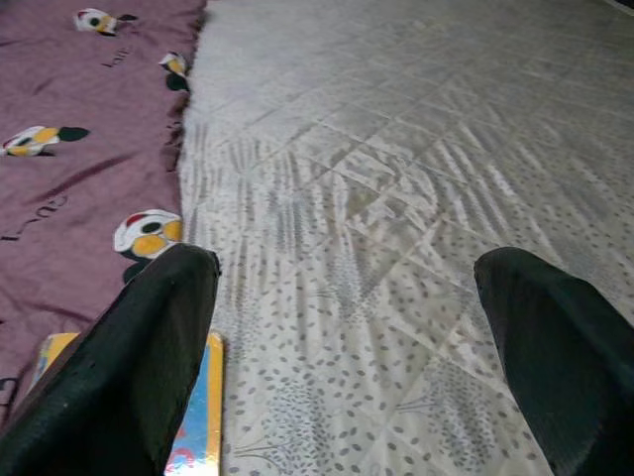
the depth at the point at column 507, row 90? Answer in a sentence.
The point at column 507, row 90 appears at a camera distance of 825 mm.
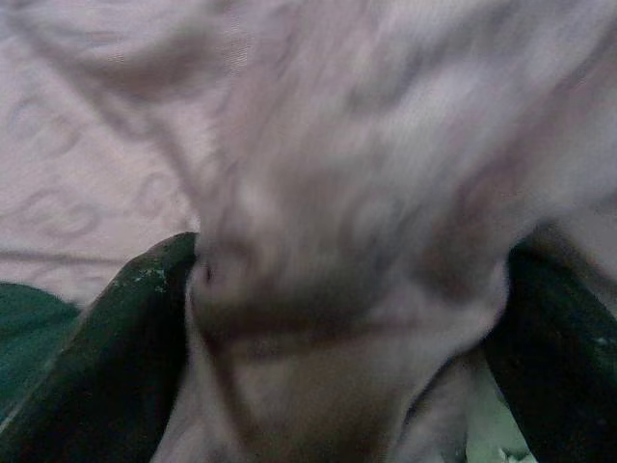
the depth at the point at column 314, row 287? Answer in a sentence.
The point at column 314, row 287 appears at a camera distance of 67 mm.
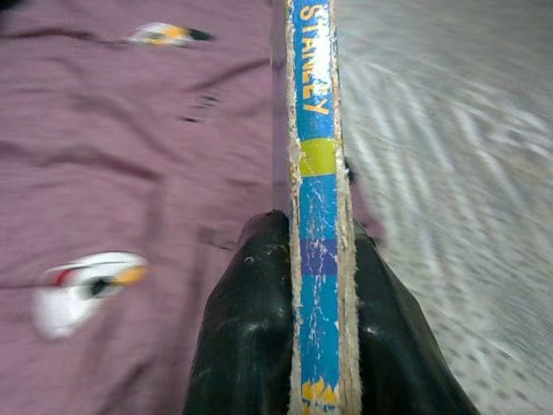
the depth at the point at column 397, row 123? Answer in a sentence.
The point at column 397, row 123 appears at a camera distance of 534 mm.
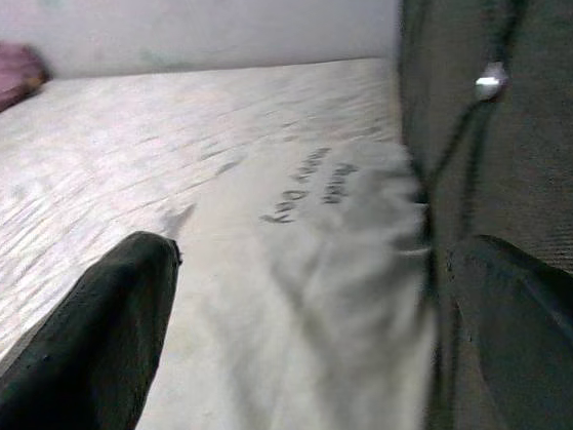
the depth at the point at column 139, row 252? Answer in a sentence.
The point at column 139, row 252 appears at a camera distance of 83 mm.
